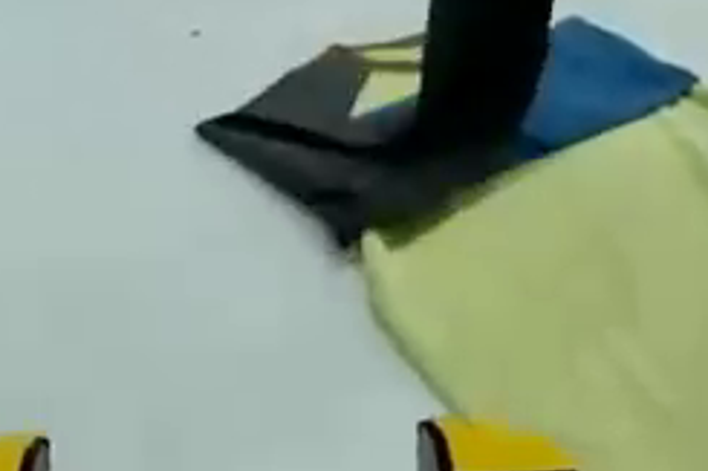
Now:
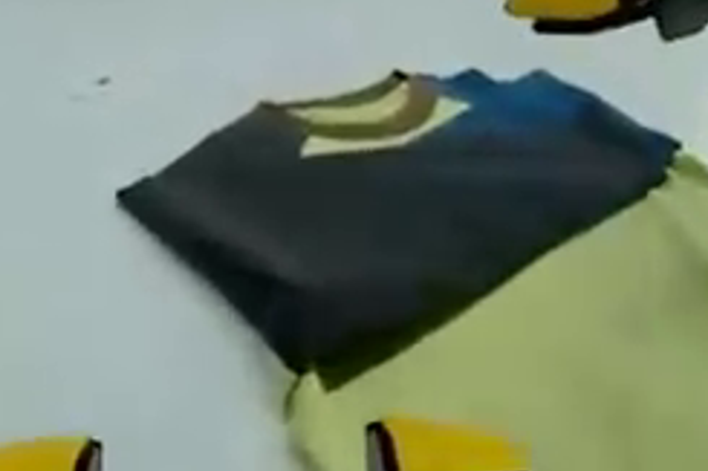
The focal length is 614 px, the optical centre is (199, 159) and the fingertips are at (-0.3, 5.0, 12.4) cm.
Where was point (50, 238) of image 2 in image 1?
[130, 186]
